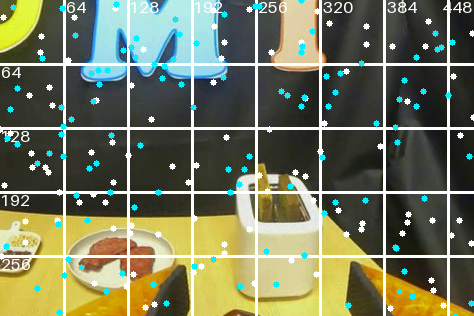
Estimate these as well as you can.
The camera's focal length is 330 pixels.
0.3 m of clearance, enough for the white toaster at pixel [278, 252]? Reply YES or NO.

YES

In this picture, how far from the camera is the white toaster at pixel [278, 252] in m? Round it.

~0.41 m

